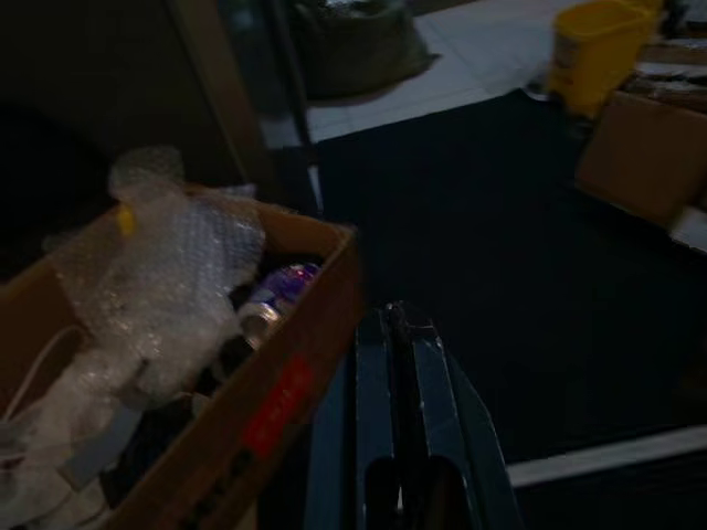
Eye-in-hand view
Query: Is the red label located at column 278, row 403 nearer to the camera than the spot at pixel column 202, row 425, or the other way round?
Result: The spot at pixel column 202, row 425
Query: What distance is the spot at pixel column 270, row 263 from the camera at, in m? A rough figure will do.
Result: Approx. 0.53 m
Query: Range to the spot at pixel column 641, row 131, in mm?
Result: Approx. 938 mm
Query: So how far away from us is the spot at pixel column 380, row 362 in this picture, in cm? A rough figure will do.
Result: Approx. 8 cm
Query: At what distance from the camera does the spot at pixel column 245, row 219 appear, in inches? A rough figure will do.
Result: Approx. 19 in
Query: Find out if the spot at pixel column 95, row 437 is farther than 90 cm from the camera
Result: Nope
